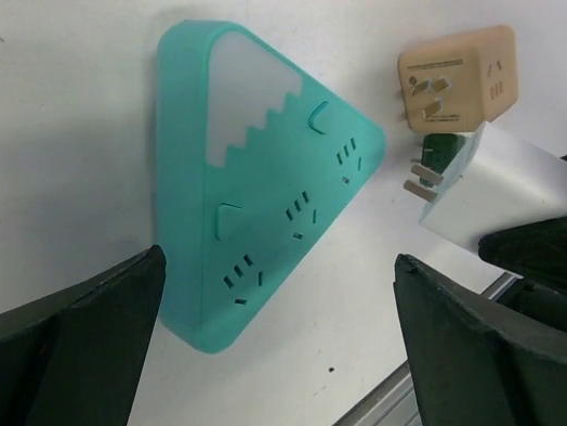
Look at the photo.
Give me the depth of point (396, 233). Reply in plain English.
Answer:
It's 12.2 inches away.
What depth would a depth sensor at the camera report for point (219, 157)? Reply in plain English.
Answer:
Estimated at 6.3 inches.
how much further back is point (94, 94) compared to point (103, 307)
Reply in plain English.
Answer:
2.6 inches behind.
